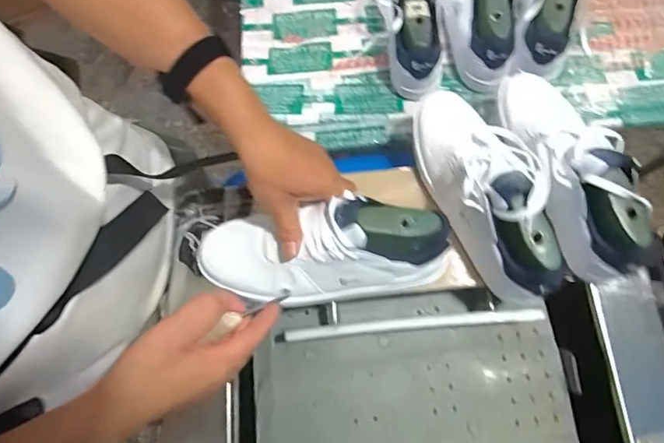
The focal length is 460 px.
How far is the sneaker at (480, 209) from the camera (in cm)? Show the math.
Edge pixels: (430, 93), (554, 290)
True size parallel to the image plane ≈ 27.4 cm
Size in the image = √((554 - 430)² + (290 - 93)²) = 233 px
Distance = focal length × true size / size in the image = 460 × 27.4 / 233 = 54.1 cm
